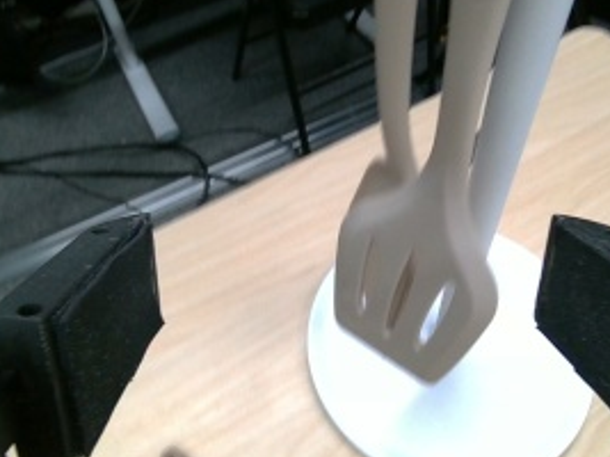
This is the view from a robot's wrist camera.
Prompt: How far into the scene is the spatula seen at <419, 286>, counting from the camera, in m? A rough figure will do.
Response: 0.22 metres

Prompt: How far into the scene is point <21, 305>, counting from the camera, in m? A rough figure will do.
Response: 0.07 metres

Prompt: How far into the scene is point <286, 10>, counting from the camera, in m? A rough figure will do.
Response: 1.08 metres

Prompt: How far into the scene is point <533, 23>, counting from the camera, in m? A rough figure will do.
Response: 0.16 metres

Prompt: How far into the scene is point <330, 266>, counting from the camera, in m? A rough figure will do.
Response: 0.42 metres

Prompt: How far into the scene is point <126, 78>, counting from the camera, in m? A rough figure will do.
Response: 1.63 metres

